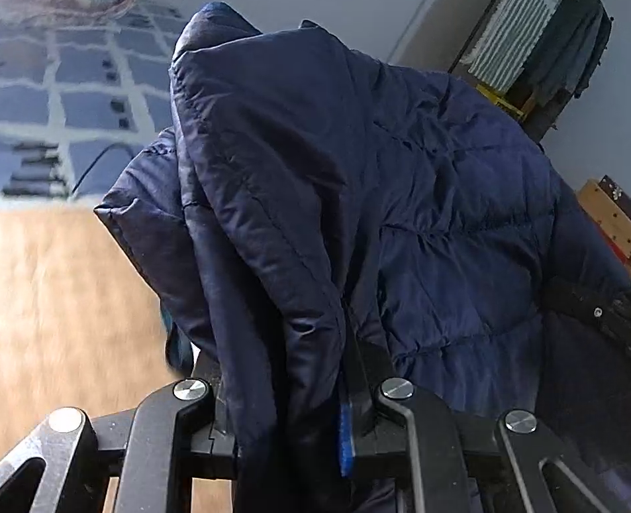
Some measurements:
Question: Estimate the distance from the camera to the spot at (370, 409). (in mm)
Answer: Roughly 81 millimeters from the viewpoint.

Question: What's the extra depth of the spot at (622, 220) beyond the spot at (261, 118) (mm)?
Answer: Approximately 1383 millimeters.

Question: Need to know if the spot at (465, 57) is further from the camera than the spot at (81, 310).
Answer: yes

Question: Give me the range from the camera to the spot at (230, 284). (in mm)
Answer: Its depth is about 91 millimeters.

Question: I'd like to know the distance between the spot at (370, 409) and the spot at (465, 59). (in mm)
Answer: I get 1901 millimeters.

Question: I want to know how far the spot at (622, 220) is from the spot at (81, 310). (in mm)
Answer: That's roughly 2006 millimeters.

Question: Give an estimate of the distance between the spot at (465, 57) and the spot at (261, 118). (in mm)
Answer: It's about 1858 millimeters.

